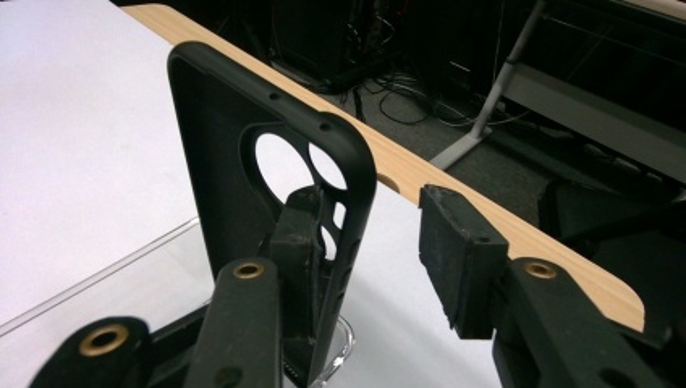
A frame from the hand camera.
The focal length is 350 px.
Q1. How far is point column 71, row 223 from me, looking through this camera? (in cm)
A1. 24.7

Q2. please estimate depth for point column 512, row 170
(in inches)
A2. 58.5

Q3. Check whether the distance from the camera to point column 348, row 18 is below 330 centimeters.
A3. yes

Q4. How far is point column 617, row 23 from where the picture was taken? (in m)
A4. 0.707

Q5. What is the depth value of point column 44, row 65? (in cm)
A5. 38.4

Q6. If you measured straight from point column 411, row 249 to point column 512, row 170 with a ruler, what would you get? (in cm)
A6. 138.4

